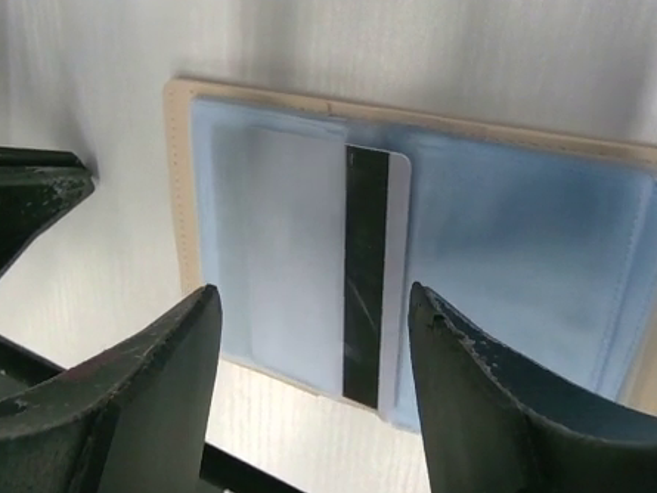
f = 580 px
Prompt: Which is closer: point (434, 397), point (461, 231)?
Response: Point (434, 397)

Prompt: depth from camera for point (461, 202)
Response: 0.151m

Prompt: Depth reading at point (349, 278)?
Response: 0.177m

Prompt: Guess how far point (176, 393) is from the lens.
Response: 0.102m

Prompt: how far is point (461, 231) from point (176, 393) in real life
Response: 0.087m

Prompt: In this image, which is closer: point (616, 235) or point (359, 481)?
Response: Point (616, 235)

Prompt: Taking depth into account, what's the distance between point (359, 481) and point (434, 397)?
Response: 0.121m

